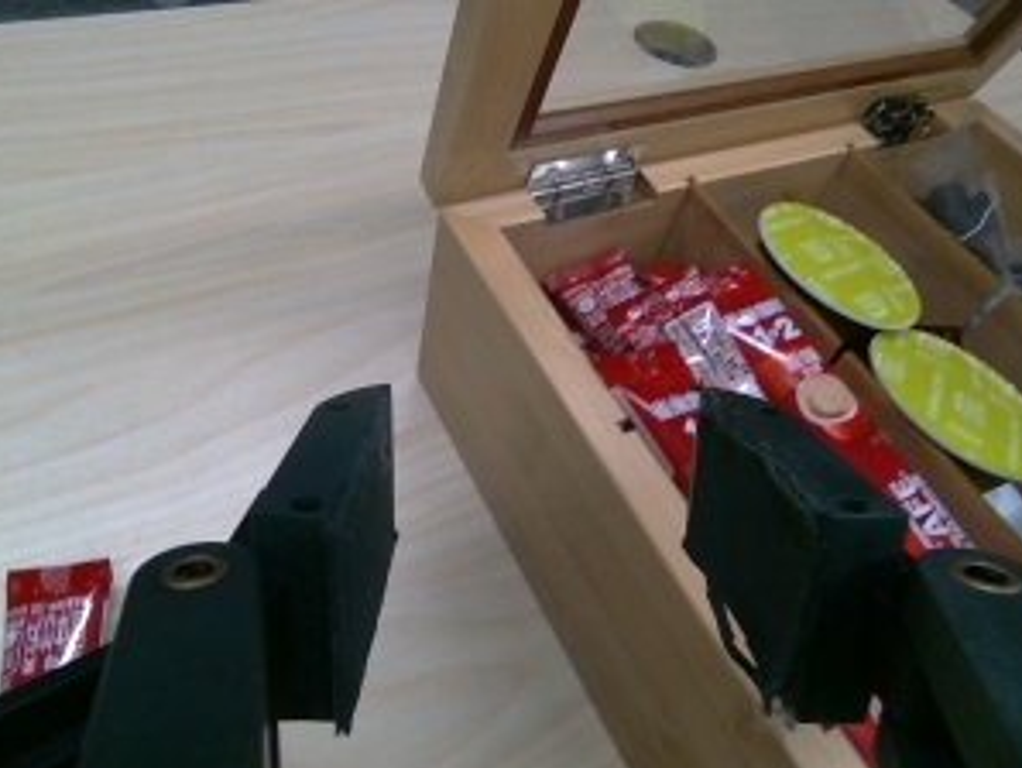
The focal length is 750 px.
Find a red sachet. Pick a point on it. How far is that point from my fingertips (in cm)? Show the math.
Where the fingertips would meet: pixel (547, 461), depth ≈ 11.4 cm
Red sachet: pixel (56, 591), depth ≈ 19.2 cm
Ahead = object depth - fingertip depth = 19.2 - 11.4 = 7.8 cm
Right of the fingertips ≈ -12.1 cm
Down from the fingertips ≈ 3.9 cm
Total distance = sqrt(ahead^2 + right^2 + down^2) = sqrt(7.8^2 + (-12.1)^2 + 3.9^2) = 14.9 cm
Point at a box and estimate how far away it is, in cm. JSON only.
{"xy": [687, 145], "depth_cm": 23.0}
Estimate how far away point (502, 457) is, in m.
0.213
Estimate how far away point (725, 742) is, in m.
0.150
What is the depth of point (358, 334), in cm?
26.9
